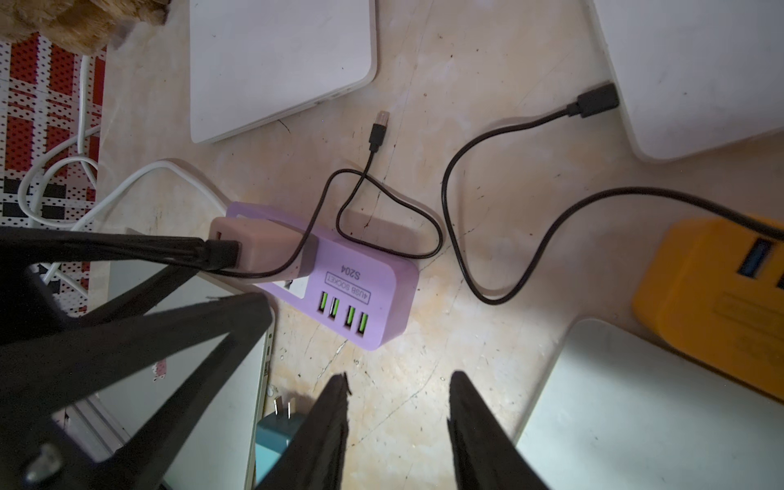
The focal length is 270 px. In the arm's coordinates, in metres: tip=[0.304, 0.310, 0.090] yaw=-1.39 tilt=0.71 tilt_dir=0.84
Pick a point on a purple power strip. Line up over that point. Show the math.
Purple power strip: at (363, 278)
Where the gripper would land: (456, 341)
Offset right in the picture ≈ -0.044 m
Offset up in the picture ≈ 0.036 m
Picture right, in the arm's axes = (cos(yaw), sin(yaw)) = (cos(-1.39), sin(-1.39)) = (0.180, -0.984)
Picture up, in the arm's axes = (-sin(yaw), cos(yaw)) = (0.984, 0.180)
Move = offset right · picture right + offset up · picture up = -0.044 · (0.180, -0.984) + 0.036 · (0.984, 0.180) = (0.028, 0.050) m
New position = tip + move = (0.304, 0.310) + (0.028, 0.050) = (0.332, 0.360) m
Length of the move = √(0.028² + 0.050²) = 0.057 m
Already lined up (within 0.02 m)? 0.057 ≥ 0.02, so no
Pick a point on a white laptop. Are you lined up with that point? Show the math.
White laptop: at (279, 55)
Where the gripper would land: (456, 341)
Offset right in the picture ≈ -0.132 m
Offset up in the picture ≈ 0.196 m
Picture right, in the arm's axes = (cos(yaw), sin(yaw)) = (cos(-1.39), sin(-1.39)) = (0.180, -0.984)
Picture up, in the arm's axes = (-sin(yaw), cos(yaw)) = (0.984, 0.180)
Move = offset right · picture right + offset up · picture up = -0.132 · (0.180, -0.984) + 0.196 · (0.984, 0.180) = (0.169, 0.165) m
New position = tip + move = (0.304, 0.310) + (0.169, 0.165) = (0.473, 0.475) m
Length of the move = √(0.169² + 0.165²) = 0.236 m
Lined up (within 0.02 m)? 0.236 ≥ 0.02, so no
